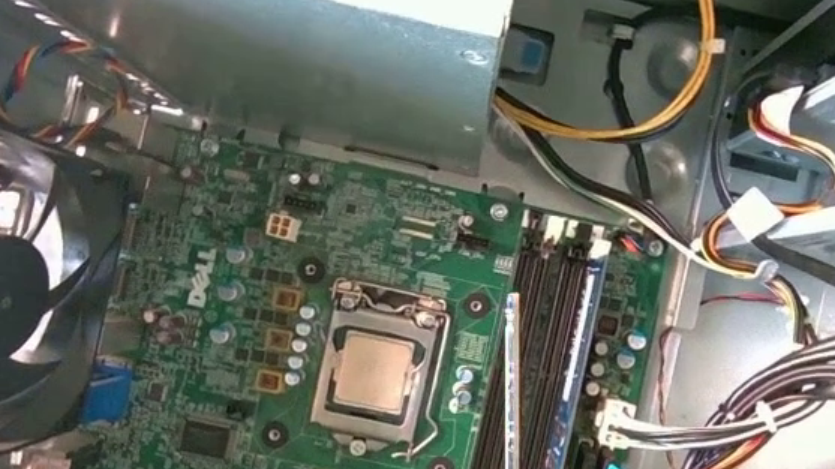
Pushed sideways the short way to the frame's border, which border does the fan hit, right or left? left
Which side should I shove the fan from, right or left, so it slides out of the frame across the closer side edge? right
